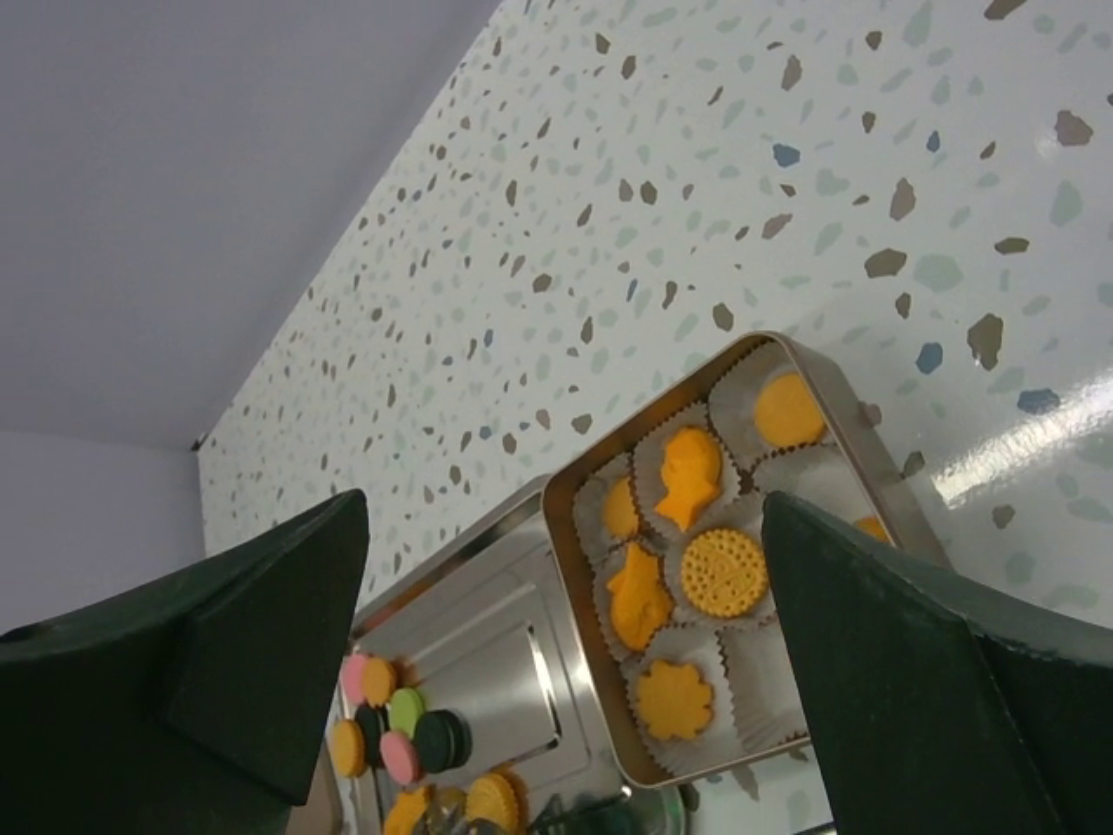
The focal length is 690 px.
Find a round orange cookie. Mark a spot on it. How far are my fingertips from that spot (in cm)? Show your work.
Where the fingertips would meet: at (563, 510), depth ≈ 14.9 cm
Round orange cookie: at (724, 578), depth ≈ 37.1 cm
Forward = object depth − fingertip depth = 37.1 − 14.9 = 22.2 cm
Right of the fingertips ≈ 8.5 cm
Down from the fingertips ≈ 6.4 cm
Total distance = √(forward² + right² + down²) = √(22.2² + 8.5² + 6.4²) = 24.6 cm
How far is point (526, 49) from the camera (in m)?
0.605
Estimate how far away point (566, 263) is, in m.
0.528
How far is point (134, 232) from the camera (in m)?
0.752
